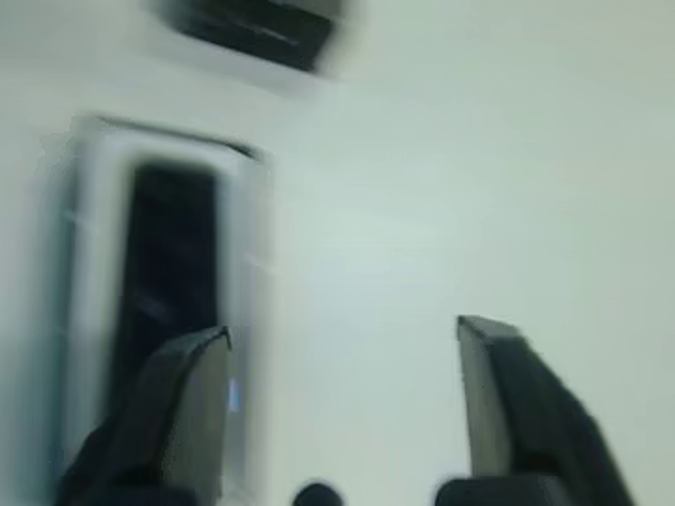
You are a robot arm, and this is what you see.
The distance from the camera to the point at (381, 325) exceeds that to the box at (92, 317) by 2 inches.
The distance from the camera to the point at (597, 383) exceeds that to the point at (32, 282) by 4 inches.
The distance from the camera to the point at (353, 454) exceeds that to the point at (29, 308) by 1 inch.
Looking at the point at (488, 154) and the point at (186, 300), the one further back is the point at (488, 154).
